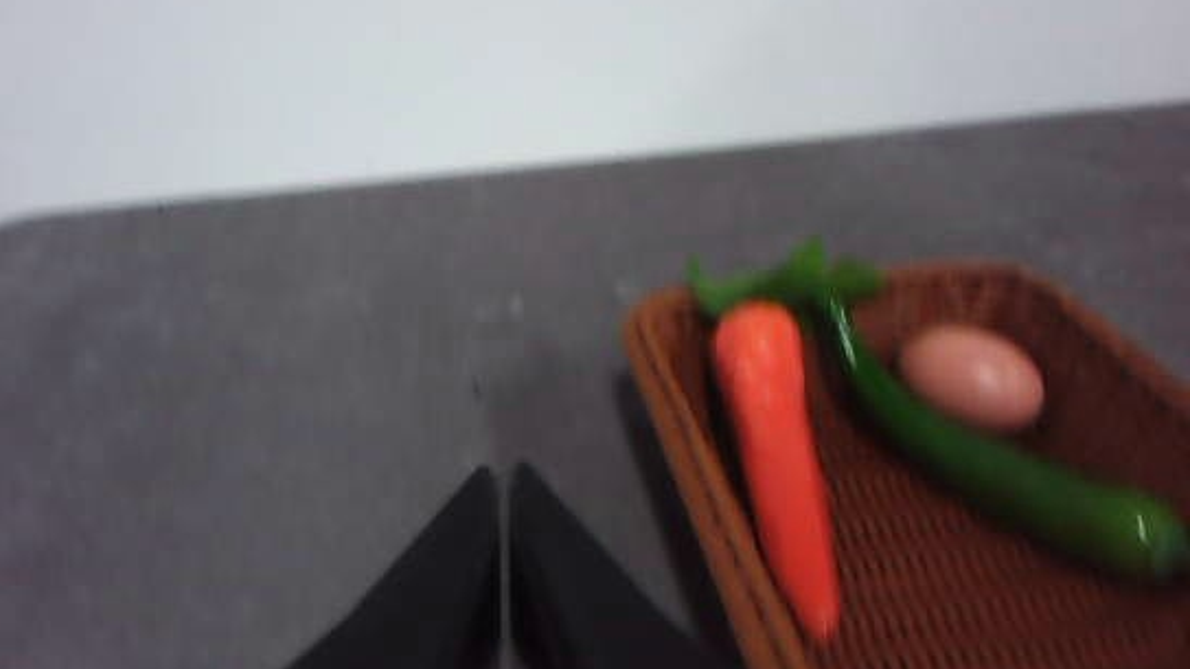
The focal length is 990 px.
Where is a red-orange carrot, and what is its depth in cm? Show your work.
Location: (759, 363)
Endpoints: (746, 477), (818, 465)
Size in pixels = sqrt((818 - 746)**2 + (477 - 465)**2) = 73 px
True size ~ 2.7 cm
Distance from the camera = focal length * true size / size in pixels = 990 * 2.7 / 73 = 36.6 cm
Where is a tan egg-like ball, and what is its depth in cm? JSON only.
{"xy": [967, 371], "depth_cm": 42.1}
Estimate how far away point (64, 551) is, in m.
0.433
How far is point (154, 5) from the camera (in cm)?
68.8
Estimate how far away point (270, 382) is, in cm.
53.8
